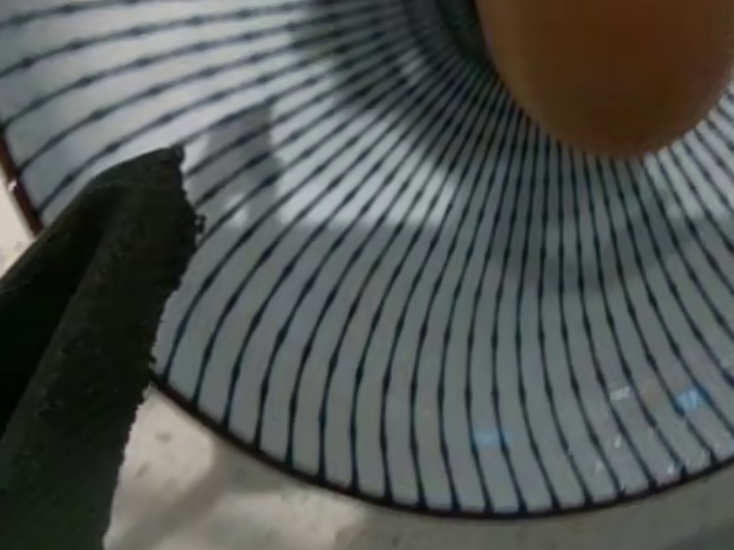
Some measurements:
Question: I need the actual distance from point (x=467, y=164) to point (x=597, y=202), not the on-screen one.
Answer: 2.6 centimeters

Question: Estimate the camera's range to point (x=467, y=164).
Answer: 18.2 centimeters

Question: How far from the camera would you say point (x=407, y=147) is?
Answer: 17.9 centimeters

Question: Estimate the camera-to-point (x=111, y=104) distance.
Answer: 15.7 centimeters

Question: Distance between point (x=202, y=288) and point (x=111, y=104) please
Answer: 3.2 centimeters

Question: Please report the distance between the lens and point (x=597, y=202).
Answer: 18.9 centimeters

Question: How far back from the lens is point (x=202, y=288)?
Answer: 17.1 centimeters

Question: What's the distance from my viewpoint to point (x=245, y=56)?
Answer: 16.7 centimeters

